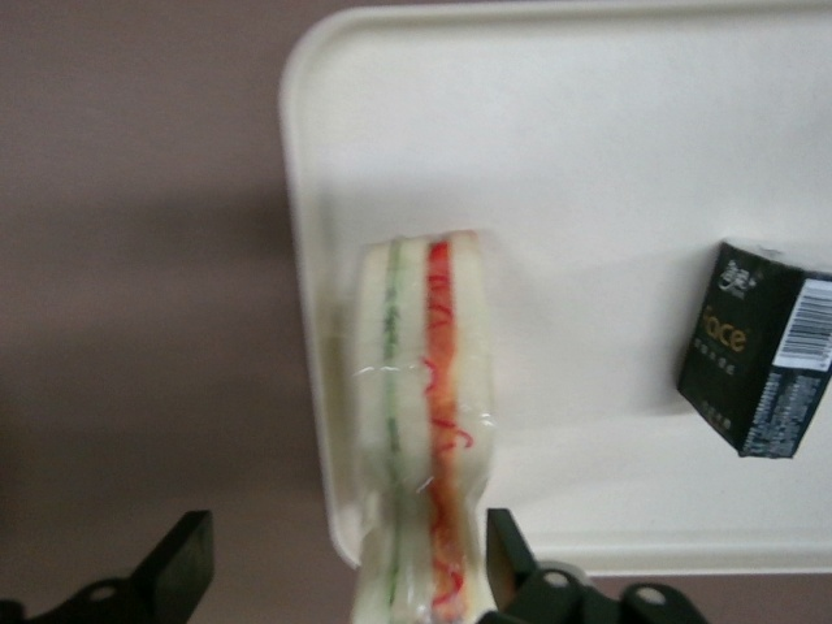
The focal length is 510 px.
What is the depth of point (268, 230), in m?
0.220
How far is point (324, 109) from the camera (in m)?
0.201
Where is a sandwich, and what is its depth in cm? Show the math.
Pixel: (419, 416)
Endpoints: (351, 428), (493, 428)
Size in the image = 493 - 351 = 142 px
True size ≈ 4.3 cm
Depth = focal length × true size / size in the image = 510 × 4.3 / 142 = 15.4 cm
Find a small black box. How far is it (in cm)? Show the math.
Pixel: (761, 350)
Endpoints: (730, 445), (791, 265)
Size in the image = √((791 - 730)² + (445 - 265)²) = 190 px
True size ≈ 7.0 cm
Depth = focal length × true size / size in the image = 510 × 7.0 / 190 = 18.8 cm
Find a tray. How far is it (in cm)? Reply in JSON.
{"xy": [624, 117], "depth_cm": 19.9}
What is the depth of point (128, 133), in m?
0.208
